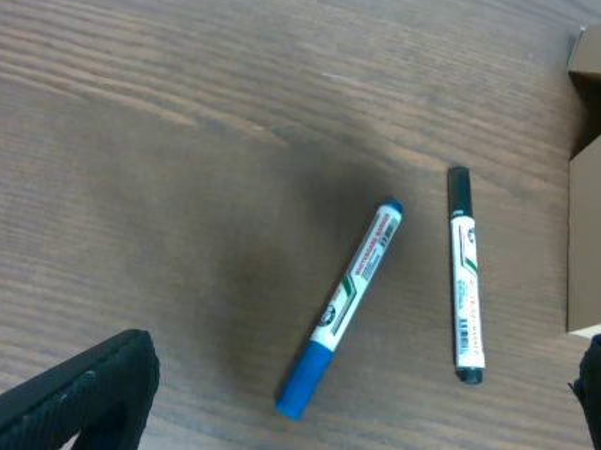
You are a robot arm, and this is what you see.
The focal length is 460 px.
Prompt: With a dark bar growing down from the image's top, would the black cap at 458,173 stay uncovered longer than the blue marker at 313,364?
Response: no

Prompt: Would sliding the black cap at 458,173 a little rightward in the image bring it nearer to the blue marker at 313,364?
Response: no

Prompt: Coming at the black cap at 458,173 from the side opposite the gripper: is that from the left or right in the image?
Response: right

